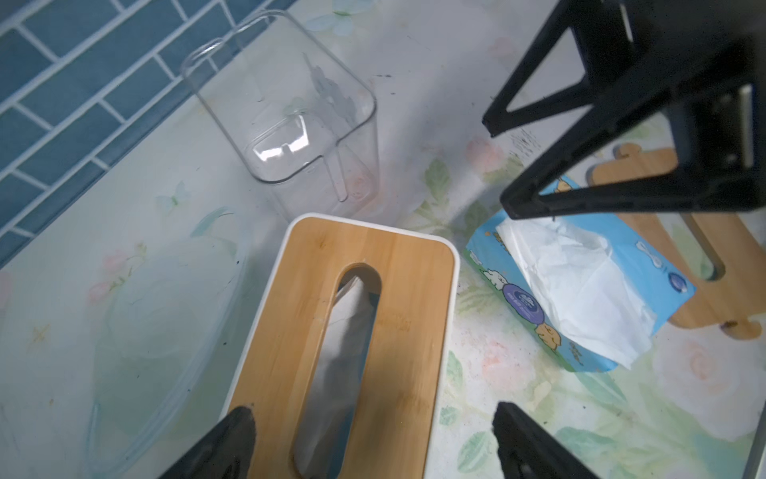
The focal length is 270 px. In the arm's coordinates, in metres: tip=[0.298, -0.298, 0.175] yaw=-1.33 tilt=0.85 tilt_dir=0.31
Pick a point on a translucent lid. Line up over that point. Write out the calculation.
Translucent lid: at (165, 311)
Going straight down, the gripper lands at: (382, 394)
Gap right in the image ~ -0.237 m
Gap up in the image ~ 0.067 m
Image right, in the arm's axes = (cos(yaw), sin(yaw)) = (cos(-1.33), sin(-1.33)) = (0.238, -0.971)
Image up, in the arm's axes = (-sin(yaw), cos(yaw)) = (0.971, 0.238)
Move = gap right * image right + gap up * image up = -0.237 * (0.238, -0.971) + 0.067 * (0.971, 0.238) = (0.009, 0.246) m
Target = tip + move = (0.298, -0.298) + (0.009, 0.246) = (0.307, -0.052) m
Length of the move = sqrt(0.009**2 + 0.246**2) = 0.246 m
Lined up before moving (within 0.02 m)? 0.246 >= 0.02, so no
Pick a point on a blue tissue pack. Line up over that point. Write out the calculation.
Blue tissue pack: at (647, 265)
Going straight down, the gripper lands at: (382, 394)
Gap right in the image ~ 0.194 m
Gap up in the image ~ 0.079 m
Image right, in the arm's axes = (cos(yaw), sin(yaw)) = (cos(-1.33), sin(-1.33)) = (0.238, -0.971)
Image up, in the arm's axes = (-sin(yaw), cos(yaw)) = (0.971, 0.238)
Move = gap right * image right + gap up * image up = 0.194 * (0.238, -0.971) + 0.079 * (0.971, 0.238) = (0.123, -0.170) m
Target = tip + move = (0.298, -0.298) + (0.123, -0.170) = (0.421, -0.468) m
Length of the move = sqrt(0.123**2 + (-0.170)**2) = 0.210 m
Lined up before moving (within 0.02 m)? 0.210 >= 0.02, so no
